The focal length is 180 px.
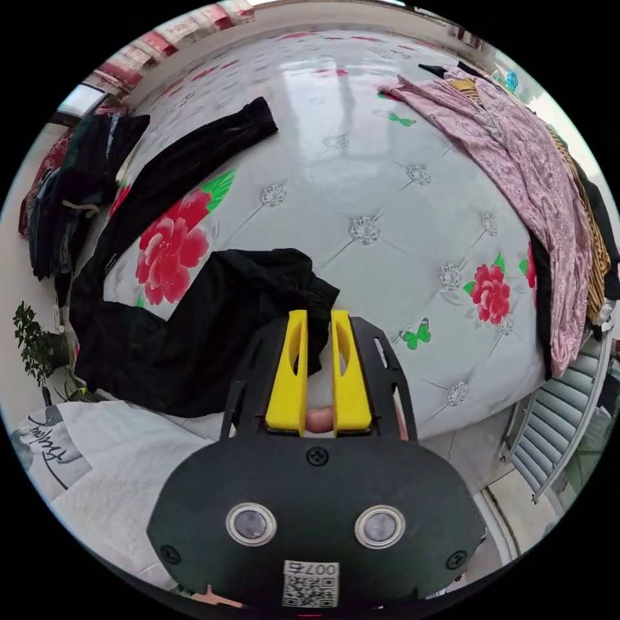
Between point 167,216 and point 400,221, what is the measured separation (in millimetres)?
340

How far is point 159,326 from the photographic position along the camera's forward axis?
213 mm

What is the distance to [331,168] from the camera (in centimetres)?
17.3

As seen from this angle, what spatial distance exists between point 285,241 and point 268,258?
0.028 meters

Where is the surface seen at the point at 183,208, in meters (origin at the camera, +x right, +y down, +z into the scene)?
(-0.195, -0.164, 0.207)

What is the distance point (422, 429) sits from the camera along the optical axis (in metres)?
0.172

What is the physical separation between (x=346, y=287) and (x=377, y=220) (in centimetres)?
8.1

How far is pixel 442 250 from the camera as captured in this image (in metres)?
0.162

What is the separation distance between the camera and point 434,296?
6.59 inches

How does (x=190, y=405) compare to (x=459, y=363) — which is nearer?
(x=459, y=363)

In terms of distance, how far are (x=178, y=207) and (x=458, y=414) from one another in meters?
0.498

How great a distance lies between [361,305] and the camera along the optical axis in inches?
7.02

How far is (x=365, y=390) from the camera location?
0.070 m

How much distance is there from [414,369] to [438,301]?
0.078 meters

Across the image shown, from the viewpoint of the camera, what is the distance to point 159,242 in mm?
218

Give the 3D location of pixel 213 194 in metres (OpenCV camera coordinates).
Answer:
(-0.136, -0.168, 0.197)

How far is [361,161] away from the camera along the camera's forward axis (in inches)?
6.57

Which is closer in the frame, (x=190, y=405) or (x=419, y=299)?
(x=419, y=299)

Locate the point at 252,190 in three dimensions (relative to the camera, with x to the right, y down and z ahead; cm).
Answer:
(-7.4, -15.6, 18.8)

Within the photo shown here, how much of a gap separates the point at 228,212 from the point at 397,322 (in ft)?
0.784
